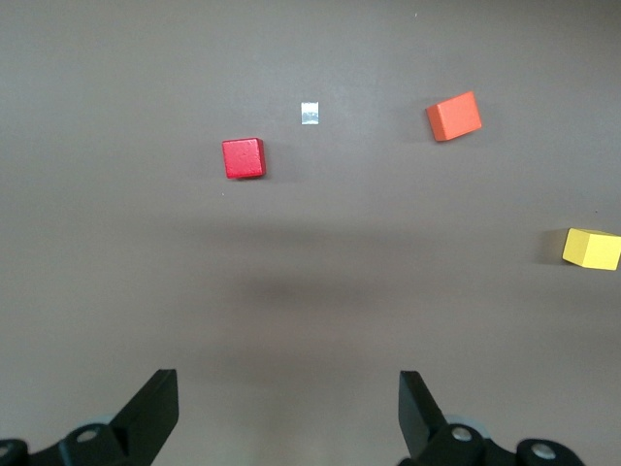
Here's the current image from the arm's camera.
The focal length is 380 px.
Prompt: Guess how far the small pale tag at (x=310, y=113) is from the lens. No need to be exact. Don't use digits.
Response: fifty-three centimetres

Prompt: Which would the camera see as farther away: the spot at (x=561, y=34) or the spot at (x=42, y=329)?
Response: the spot at (x=42, y=329)

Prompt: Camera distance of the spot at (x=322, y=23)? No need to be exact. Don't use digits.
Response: fifty centimetres

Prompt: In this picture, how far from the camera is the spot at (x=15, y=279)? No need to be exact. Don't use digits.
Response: fifty-nine centimetres

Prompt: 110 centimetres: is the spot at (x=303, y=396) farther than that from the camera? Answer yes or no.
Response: no

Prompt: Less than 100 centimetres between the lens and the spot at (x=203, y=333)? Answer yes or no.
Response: yes

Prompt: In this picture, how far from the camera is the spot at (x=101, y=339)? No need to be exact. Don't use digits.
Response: sixty-one centimetres

